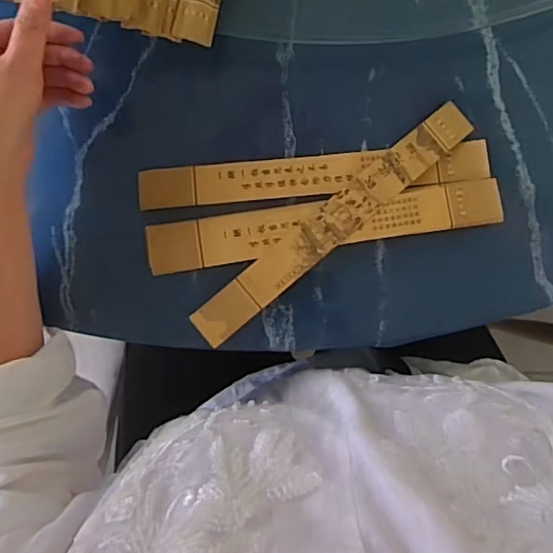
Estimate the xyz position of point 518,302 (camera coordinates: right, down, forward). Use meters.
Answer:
(0.190, 0.018, 0.435)

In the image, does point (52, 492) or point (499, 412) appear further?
point (52, 492)

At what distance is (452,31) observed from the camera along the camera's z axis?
0.435m

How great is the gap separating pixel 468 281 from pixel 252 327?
172 mm

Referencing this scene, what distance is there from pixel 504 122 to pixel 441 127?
55mm

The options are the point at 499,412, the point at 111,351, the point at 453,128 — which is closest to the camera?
the point at 499,412

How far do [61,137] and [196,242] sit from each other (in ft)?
0.455

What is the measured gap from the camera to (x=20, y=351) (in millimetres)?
398

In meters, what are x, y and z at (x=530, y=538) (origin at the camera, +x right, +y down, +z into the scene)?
(0.112, 0.113, 0.257)

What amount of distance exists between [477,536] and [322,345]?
0.201 m

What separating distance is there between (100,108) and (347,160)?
0.678 ft

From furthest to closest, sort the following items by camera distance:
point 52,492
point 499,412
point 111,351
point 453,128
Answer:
point 111,351
point 453,128
point 52,492
point 499,412

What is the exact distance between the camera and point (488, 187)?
418 mm

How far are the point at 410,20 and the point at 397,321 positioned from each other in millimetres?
243

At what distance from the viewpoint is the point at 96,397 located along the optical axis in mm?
432

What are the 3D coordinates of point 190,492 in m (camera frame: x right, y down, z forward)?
(-0.043, 0.109, 0.310)

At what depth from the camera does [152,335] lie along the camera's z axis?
0.462 metres

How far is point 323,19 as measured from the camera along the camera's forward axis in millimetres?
436

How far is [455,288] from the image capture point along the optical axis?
440 mm

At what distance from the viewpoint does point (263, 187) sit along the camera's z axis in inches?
17.01

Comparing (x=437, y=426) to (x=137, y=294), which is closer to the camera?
(x=437, y=426)

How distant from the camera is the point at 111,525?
0.300 m

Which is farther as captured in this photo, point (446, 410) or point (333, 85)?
point (333, 85)
